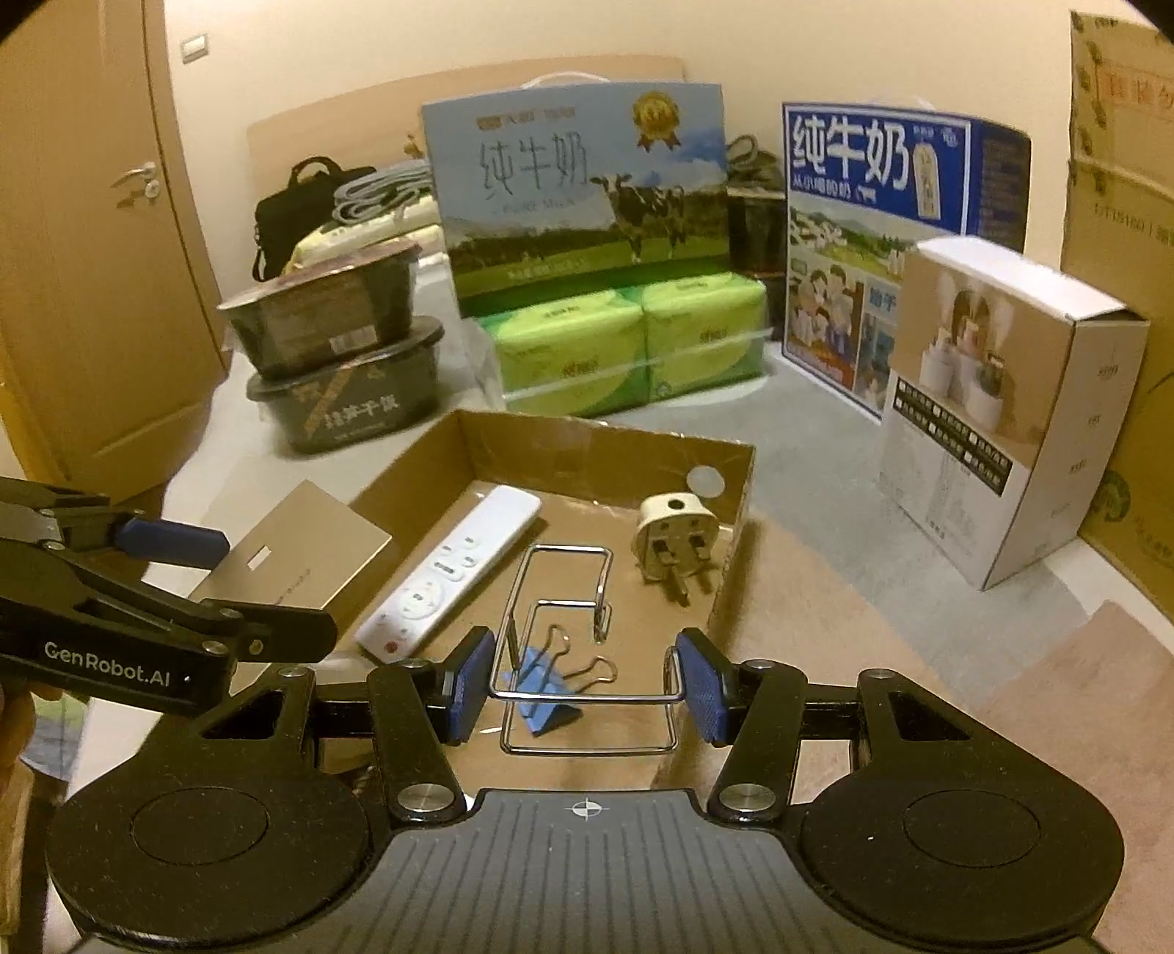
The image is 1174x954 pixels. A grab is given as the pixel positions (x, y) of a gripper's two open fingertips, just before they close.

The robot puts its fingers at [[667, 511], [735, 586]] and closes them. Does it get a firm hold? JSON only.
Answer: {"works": true}

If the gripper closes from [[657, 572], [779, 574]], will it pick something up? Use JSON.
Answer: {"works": false, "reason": "finger_hits_object"}

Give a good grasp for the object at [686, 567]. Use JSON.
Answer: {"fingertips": [[617, 549], [734, 552]]}

